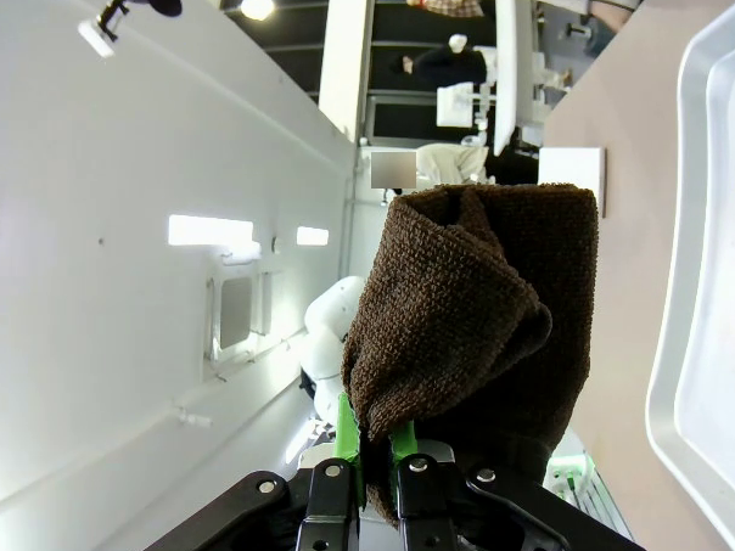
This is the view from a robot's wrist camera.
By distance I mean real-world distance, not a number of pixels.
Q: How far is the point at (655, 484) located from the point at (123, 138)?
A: approximately 2.49 meters
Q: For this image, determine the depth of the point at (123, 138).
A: approximately 2.02 meters
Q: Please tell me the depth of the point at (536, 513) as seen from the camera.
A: approximately 0.08 meters
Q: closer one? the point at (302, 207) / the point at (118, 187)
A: the point at (118, 187)
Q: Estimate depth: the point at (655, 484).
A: approximately 0.33 meters
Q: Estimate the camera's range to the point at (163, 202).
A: approximately 2.41 meters
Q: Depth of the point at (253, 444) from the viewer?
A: approximately 3.59 meters
